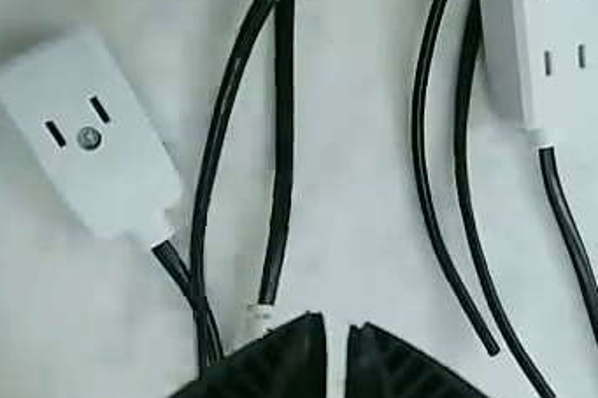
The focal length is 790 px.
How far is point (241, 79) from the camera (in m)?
0.211
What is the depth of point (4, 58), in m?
0.202
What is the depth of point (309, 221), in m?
0.226
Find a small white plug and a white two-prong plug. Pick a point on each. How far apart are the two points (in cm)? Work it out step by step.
Small white plug: pixel (65, 93), depth ≈ 19.2 cm
White two-prong plug: pixel (541, 6), depth ≈ 21.1 cm
Gap across the image ≈ 12.1 cm
Depth gap = 21.1 - 19.2 = 1.9 cm
Total distance = sqrt(gap across the image^2 + depth gap^2) = sqrt(12.1^2 + 1.9^2) = 12.2 cm
